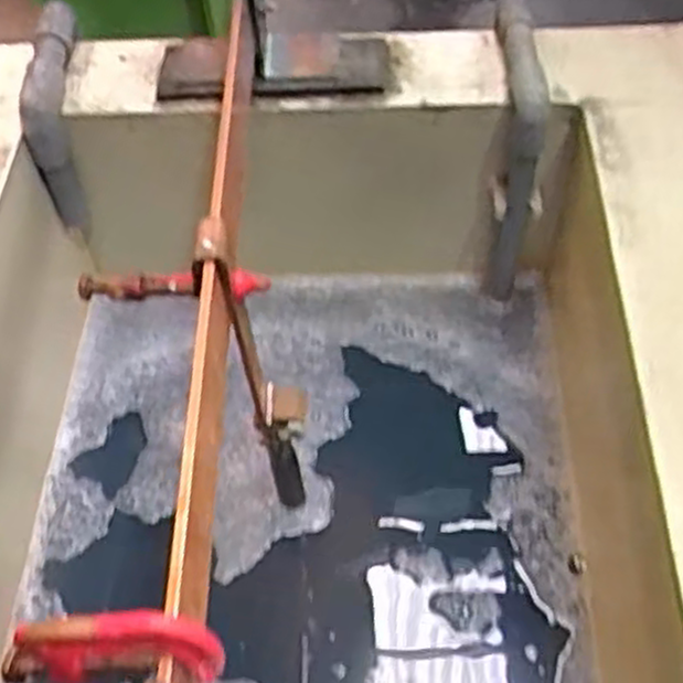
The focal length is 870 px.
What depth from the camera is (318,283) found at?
3.100 feet

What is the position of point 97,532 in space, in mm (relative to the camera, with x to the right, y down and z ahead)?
(-219, 172, 775)

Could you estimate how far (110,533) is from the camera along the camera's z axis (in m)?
0.78

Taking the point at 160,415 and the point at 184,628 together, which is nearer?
the point at 184,628

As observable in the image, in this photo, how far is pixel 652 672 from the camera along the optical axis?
67.4cm

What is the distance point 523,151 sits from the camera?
75.8 centimetres

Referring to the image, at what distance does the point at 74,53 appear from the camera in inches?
32.39

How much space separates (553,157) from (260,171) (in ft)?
0.90

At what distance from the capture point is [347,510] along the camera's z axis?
0.78 metres

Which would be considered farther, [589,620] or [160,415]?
[160,415]

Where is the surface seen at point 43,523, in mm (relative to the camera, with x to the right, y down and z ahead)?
(-270, 165, 781)

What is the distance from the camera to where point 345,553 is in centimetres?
75.6

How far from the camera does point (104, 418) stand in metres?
0.85

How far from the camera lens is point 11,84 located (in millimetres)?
787

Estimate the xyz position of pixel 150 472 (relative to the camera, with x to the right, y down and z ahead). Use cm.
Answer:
(-17.9, 12.3, 81.2)

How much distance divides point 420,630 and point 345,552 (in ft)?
0.30

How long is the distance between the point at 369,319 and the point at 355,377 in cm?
7.4

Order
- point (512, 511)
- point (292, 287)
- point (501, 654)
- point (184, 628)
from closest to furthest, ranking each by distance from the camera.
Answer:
1. point (184, 628)
2. point (501, 654)
3. point (512, 511)
4. point (292, 287)

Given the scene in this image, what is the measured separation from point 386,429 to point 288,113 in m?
0.30

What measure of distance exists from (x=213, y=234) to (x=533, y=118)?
1.117 ft

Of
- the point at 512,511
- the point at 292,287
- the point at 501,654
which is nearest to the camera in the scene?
the point at 501,654

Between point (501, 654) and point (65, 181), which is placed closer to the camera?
point (501, 654)

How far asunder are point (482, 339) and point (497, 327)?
0.070 feet
